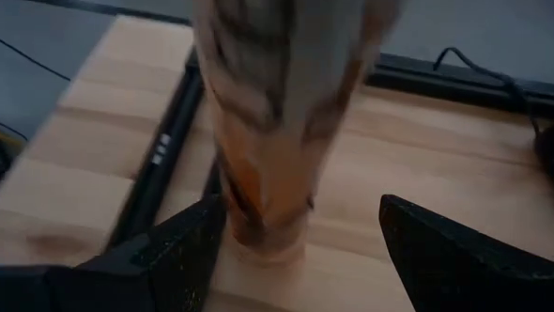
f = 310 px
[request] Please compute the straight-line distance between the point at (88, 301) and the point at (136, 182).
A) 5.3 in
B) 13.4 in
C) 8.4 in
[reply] C)
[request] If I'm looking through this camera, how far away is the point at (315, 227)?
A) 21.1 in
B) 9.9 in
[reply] B)
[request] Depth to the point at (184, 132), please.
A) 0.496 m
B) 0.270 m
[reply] B)
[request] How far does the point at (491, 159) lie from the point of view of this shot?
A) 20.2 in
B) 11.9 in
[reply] B)
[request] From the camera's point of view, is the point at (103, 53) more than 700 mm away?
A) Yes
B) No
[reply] B)
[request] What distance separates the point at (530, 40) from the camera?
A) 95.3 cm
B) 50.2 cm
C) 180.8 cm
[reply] C)
